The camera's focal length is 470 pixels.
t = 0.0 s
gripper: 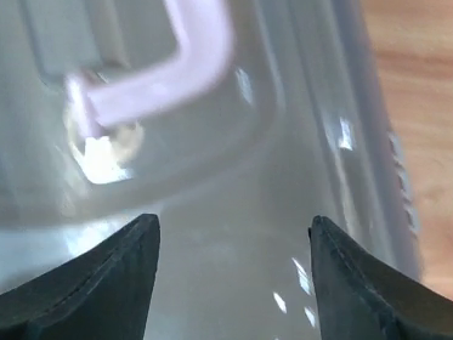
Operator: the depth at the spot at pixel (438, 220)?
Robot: approx. 35.7 cm
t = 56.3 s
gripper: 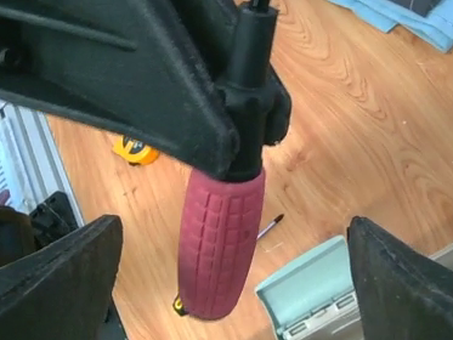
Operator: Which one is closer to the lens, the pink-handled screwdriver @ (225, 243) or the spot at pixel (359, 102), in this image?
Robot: the pink-handled screwdriver @ (225, 243)
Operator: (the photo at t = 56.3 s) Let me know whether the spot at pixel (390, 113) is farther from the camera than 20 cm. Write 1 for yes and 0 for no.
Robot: 1
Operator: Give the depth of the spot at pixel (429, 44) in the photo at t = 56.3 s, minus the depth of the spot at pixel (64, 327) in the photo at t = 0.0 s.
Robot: 39.3 cm
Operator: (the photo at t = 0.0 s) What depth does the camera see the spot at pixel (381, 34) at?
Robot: approx. 35.0 cm
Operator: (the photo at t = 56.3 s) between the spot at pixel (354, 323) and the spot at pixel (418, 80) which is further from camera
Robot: the spot at pixel (418, 80)
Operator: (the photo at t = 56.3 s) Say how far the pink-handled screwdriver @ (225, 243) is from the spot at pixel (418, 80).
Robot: approx. 41.3 cm
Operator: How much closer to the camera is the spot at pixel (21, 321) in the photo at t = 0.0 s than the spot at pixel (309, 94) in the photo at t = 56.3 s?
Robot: 45.5 cm
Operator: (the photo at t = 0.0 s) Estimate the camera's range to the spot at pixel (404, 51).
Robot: approx. 34.9 cm
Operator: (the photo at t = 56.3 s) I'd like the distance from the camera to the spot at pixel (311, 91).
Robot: approx. 52.5 cm
